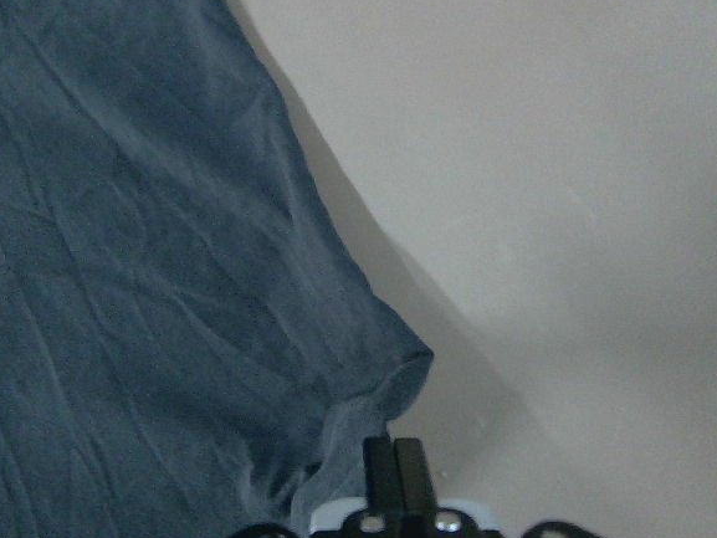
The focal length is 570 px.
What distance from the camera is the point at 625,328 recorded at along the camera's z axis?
0.752 feet

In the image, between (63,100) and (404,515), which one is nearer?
(404,515)

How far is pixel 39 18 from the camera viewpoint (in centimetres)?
29.5

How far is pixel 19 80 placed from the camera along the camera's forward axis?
292 mm

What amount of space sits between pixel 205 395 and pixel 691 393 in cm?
19.6

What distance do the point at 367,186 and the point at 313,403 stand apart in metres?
0.10

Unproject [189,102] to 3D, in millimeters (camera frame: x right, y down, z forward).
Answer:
(-81, -80, 274)

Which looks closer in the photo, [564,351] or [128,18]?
[564,351]

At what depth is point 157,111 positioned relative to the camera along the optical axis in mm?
275

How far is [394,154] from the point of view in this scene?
0.26 metres

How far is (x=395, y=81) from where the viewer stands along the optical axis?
262 mm

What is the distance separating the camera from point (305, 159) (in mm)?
261

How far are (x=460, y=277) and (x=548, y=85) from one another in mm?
92

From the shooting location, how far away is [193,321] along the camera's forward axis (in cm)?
25.8

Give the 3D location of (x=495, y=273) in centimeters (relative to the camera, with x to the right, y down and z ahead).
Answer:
(5.7, 0.2, 24.2)

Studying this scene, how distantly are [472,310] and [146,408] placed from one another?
0.491ft

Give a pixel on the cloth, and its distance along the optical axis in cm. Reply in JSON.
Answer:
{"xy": [113, 277], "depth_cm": 26.6}

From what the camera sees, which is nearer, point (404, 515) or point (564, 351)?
point (404, 515)
